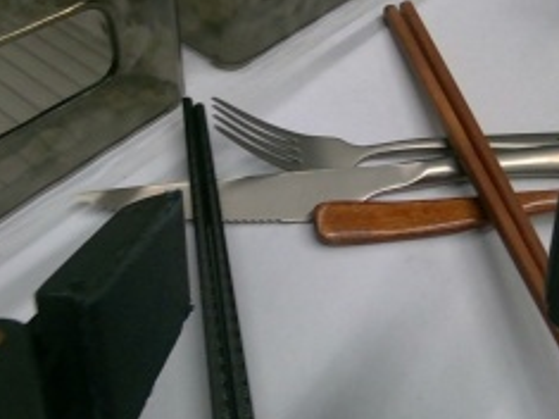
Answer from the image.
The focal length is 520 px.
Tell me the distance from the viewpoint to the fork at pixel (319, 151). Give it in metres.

0.212 m

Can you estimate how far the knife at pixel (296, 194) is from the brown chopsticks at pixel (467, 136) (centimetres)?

7.8 cm

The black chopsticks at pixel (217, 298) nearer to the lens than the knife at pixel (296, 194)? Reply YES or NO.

YES

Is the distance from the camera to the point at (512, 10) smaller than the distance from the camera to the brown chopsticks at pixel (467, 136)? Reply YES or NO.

NO

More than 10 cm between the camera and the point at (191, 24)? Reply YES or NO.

YES

